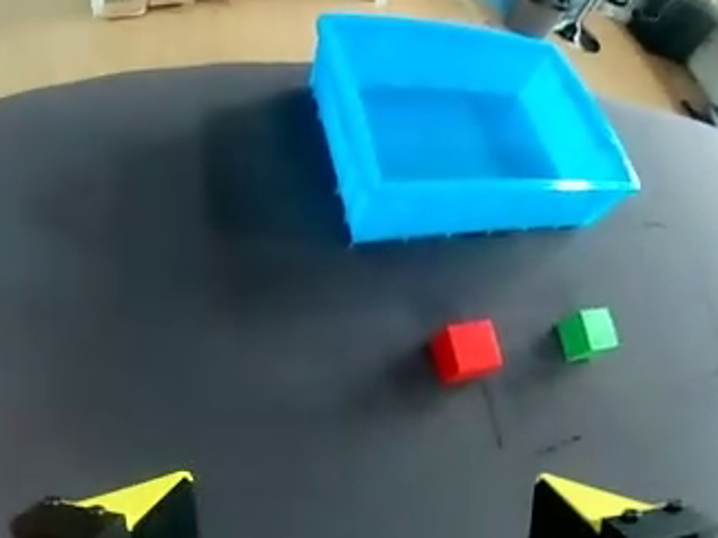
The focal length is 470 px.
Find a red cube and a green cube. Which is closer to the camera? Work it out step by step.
Red cube: pixel (466, 355), depth ≈ 26.8 cm
Green cube: pixel (586, 333), depth ≈ 29.6 cm
Comparison: 26.8 < 29.6
Answer: red cube
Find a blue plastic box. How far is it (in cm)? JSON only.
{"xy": [466, 129], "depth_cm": 37.1}
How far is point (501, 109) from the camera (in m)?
0.394
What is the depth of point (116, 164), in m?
0.290
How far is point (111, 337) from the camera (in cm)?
24.9
